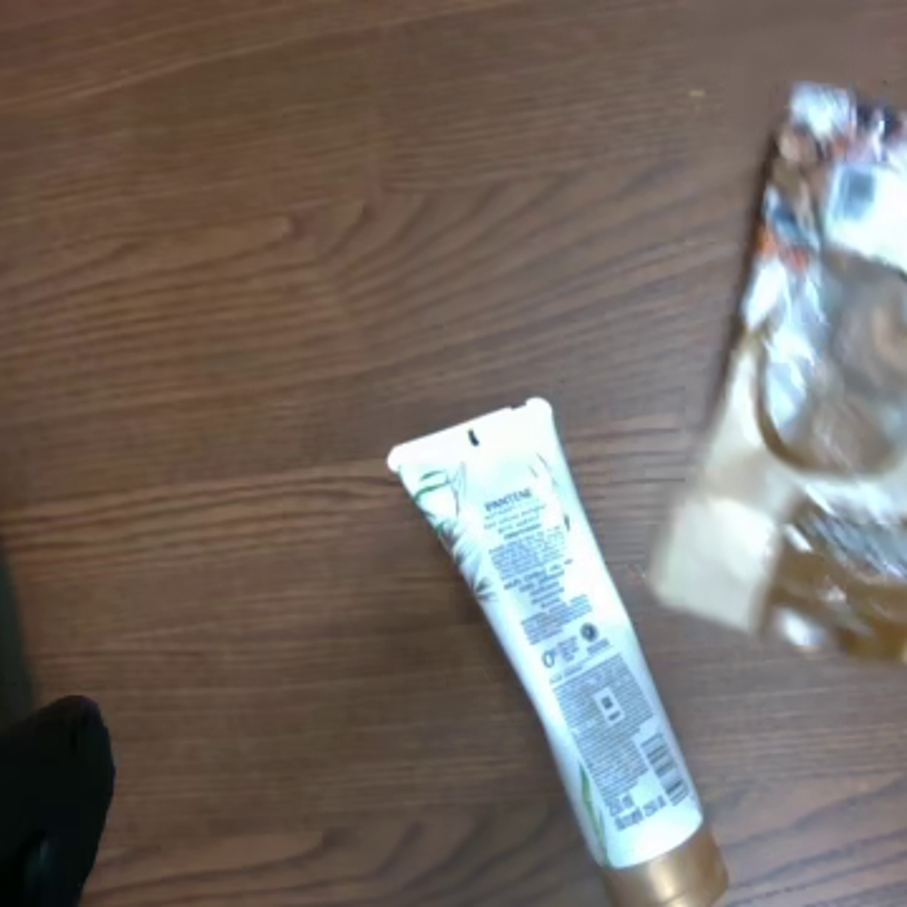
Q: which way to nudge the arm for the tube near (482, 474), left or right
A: left
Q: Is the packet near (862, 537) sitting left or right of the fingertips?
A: right
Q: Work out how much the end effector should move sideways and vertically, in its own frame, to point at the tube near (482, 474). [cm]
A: 2.0 cm to the left, 8.7 cm down
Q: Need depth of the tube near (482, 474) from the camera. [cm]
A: around 34.6 cm
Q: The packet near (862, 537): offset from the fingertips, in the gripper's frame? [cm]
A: 14.6 cm to the right, 11.7 cm down, 23.4 cm forward
